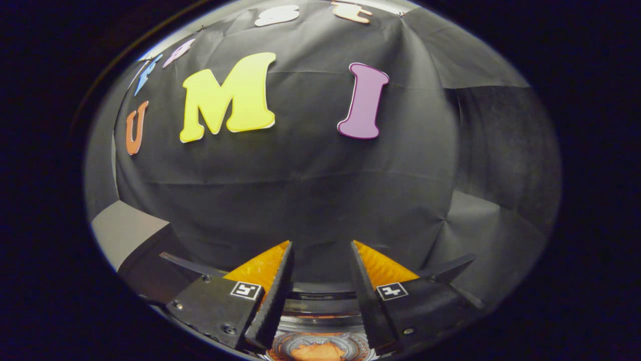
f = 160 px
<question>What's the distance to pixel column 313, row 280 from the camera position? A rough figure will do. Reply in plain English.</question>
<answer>The range from the camera to pixel column 313, row 280 is 66 centimeters.</answer>
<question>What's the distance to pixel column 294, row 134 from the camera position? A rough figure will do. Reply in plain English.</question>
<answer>The range from the camera to pixel column 294, row 134 is 45 centimeters.</answer>
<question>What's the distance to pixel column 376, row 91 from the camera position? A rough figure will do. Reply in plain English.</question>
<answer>The range from the camera to pixel column 376, row 91 is 42 centimeters.</answer>
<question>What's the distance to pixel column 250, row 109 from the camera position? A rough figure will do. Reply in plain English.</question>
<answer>The range from the camera to pixel column 250, row 109 is 39 centimeters.</answer>
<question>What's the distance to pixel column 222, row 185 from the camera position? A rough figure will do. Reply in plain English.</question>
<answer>The range from the camera to pixel column 222, row 185 is 47 centimeters.</answer>
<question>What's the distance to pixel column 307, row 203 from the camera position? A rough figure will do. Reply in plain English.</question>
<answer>The range from the camera to pixel column 307, row 203 is 54 centimeters.</answer>
